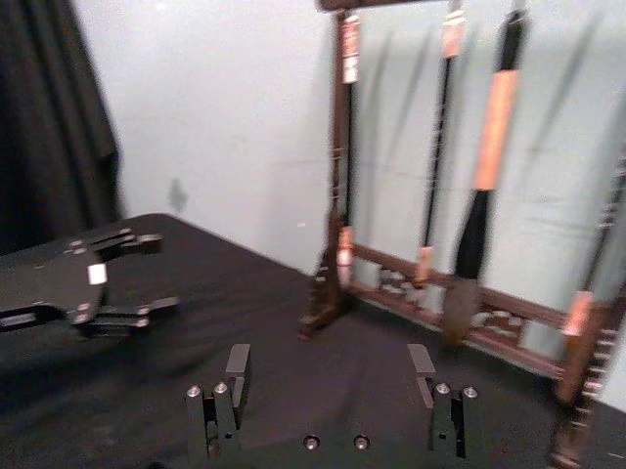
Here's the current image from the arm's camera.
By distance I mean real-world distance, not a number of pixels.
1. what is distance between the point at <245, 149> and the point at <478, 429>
They're about 513 millimeters apart.
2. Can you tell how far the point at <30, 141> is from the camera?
It's roughly 764 millimeters from the lens.
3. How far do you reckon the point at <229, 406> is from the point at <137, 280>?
Approximately 485 millimeters.
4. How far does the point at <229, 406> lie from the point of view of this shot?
130 millimeters or so.
